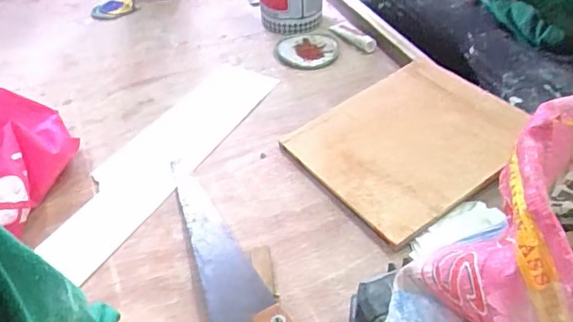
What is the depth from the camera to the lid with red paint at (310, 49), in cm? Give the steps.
Edges: (275, 56), (338, 46)
Physical span parallel to the image plane: about 15.6 cm
Span in the image = sqrt((338 - 275)^2 + (56 - 46)^2) = 64 px
Focal length: about 510 px
Distance = focal length * physical span / span in the image = 510 * 15.6 / 64 = 124.3 cm
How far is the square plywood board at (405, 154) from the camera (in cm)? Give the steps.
Edges: (281, 145), (527, 113)
Physical span parallel to the image plane: about 45.6 cm
Span in the image = sqrt((527 - 281)^2 + (145 - 113)^2) = 248 px
Distance = focal length * physical span / span in the image = 510 * 45.6 / 248 = 93.8 cm
